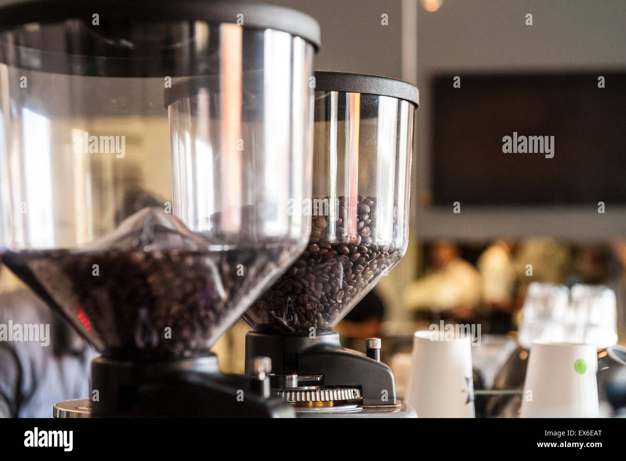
How far off is the metal trim ring located at x=319, y=394 from whoever took this picture? Answer in cm. Format: JSON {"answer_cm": 77.3}
Now find how far the coffee grinder located at x=341, y=252 is from the roasted coffee bean pile located at x=327, y=274. Answer in cm. Format: JSON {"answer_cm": 2.4}
